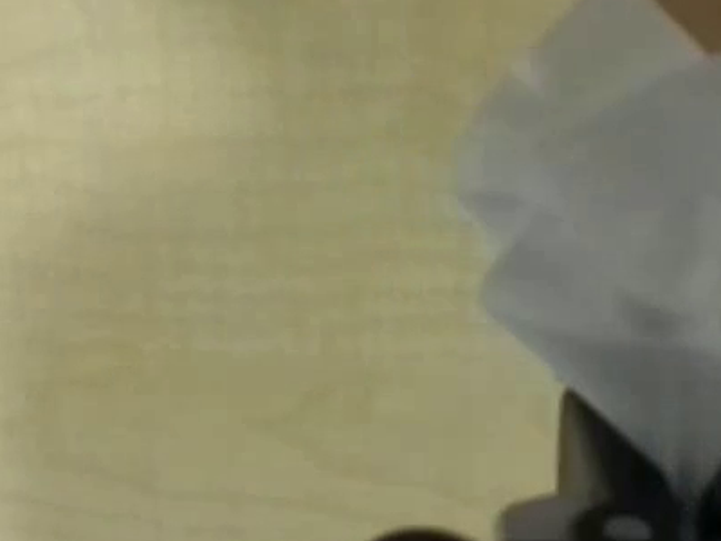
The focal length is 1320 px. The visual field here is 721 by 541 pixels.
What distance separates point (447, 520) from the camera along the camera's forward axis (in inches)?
14.03

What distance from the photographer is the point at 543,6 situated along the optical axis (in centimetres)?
30.9

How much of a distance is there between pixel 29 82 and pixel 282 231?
0.282 ft

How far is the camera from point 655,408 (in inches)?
5.76

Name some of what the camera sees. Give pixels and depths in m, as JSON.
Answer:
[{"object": "towel", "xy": [669, 210], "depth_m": 0.159}]

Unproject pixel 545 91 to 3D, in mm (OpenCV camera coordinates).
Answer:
(24, -23, 172)

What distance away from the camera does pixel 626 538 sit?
0.406 feet

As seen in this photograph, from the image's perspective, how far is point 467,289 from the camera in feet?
1.100

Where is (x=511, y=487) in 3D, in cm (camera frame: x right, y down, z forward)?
(4.0, 5.8, 34.5)

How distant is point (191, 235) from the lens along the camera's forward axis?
367 mm

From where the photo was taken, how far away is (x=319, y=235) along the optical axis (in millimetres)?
350

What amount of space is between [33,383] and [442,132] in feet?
0.524

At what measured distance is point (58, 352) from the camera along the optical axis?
400 mm

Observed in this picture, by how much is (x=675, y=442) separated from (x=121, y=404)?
0.273 metres

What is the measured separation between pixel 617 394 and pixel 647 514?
0.071 ft
